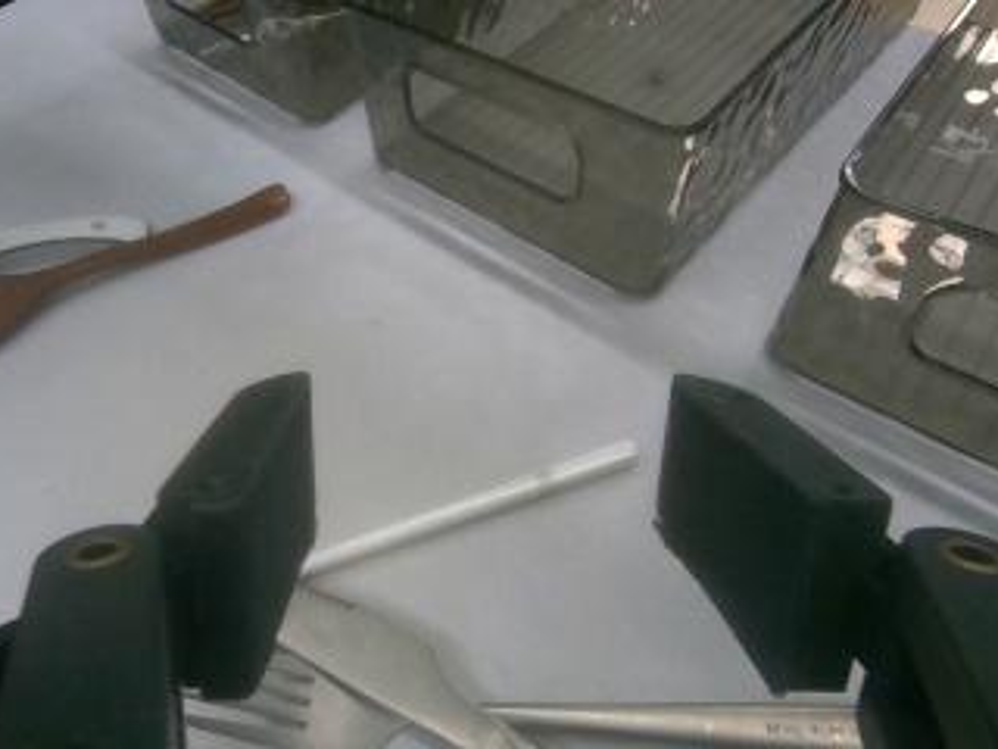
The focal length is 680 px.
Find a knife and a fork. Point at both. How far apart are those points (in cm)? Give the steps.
Knife: pixel (360, 647), depth ≈ 18.6 cm
Fork: pixel (304, 713), depth ≈ 18.2 cm
Offset in the image plane ≈ 2.2 cm
Depth offset = 18.6 - 18.2 = 0.4 cm
Distance = sqrt(offset in the image plane^2 + depth offset^2) = sqrt(2.2^2 + 0.4^2) = 2.2 cm
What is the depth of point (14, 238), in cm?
30.4
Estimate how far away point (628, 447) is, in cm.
22.3
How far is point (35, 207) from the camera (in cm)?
32.6
